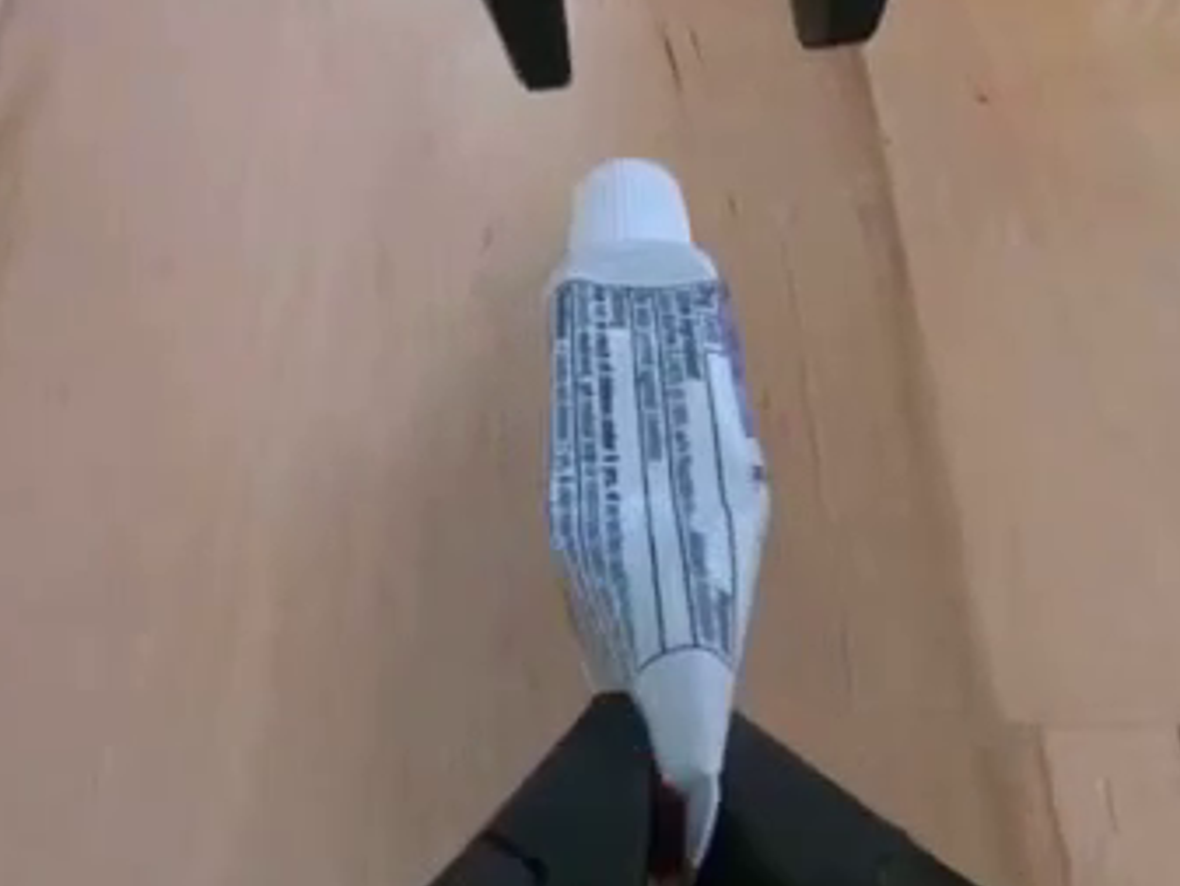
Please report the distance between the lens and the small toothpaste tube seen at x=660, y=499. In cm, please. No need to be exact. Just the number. 10
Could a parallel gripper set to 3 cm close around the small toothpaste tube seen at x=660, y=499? Yes
